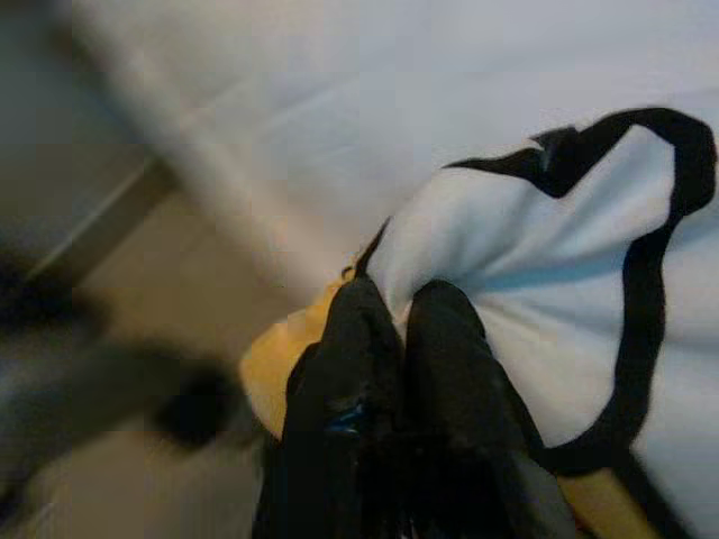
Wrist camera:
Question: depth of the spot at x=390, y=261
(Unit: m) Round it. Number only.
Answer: 0.09

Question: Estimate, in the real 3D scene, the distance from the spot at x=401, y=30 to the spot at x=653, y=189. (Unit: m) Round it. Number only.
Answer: 0.11

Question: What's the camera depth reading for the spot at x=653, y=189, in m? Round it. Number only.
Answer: 0.09

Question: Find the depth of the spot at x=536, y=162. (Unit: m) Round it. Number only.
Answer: 0.09

